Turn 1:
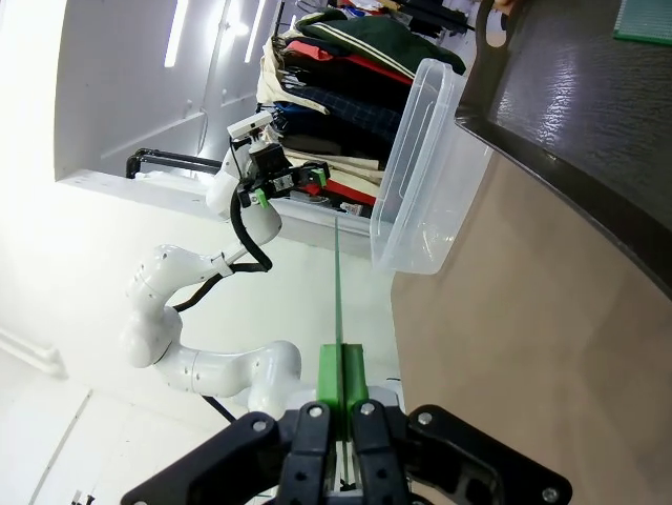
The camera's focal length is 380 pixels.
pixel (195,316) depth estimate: 7 feet
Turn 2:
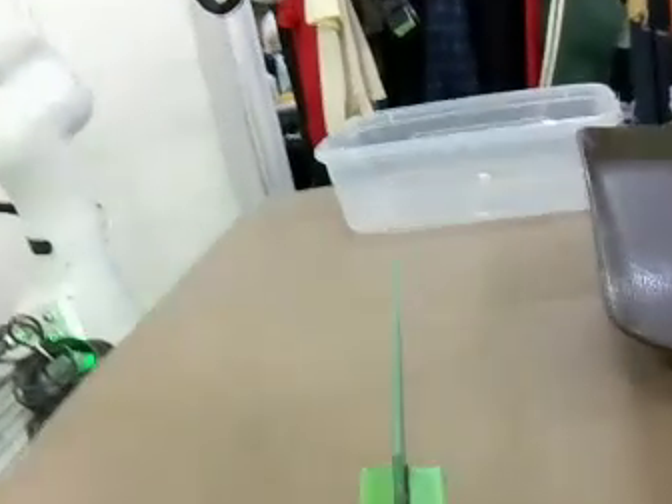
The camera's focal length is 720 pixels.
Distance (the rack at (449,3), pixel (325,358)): 5 feet
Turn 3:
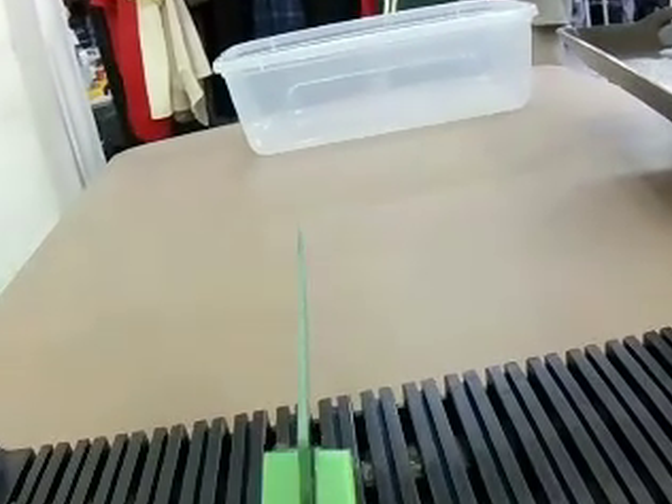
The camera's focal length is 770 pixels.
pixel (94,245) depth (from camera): 2 feet
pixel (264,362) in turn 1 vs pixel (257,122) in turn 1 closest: pixel (257,122) in turn 1
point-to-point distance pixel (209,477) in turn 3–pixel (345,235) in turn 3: 1 foot
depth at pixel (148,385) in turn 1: 8 feet
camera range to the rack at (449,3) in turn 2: 6 feet
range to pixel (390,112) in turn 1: 5 feet
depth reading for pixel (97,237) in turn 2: 3 feet
